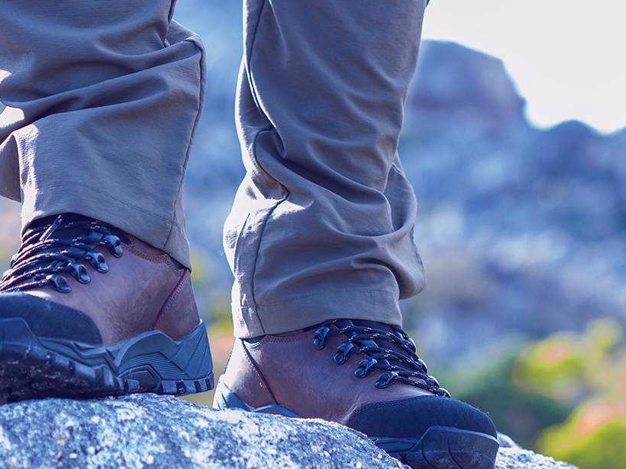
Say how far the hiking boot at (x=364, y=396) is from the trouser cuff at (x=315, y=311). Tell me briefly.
Straight line: 0.09 meters.
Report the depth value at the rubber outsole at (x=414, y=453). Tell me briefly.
I'd say 1.32 meters.
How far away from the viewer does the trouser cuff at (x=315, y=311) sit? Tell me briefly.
That's 1.40 meters.
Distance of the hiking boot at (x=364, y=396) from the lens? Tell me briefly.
Around 1.36 meters.
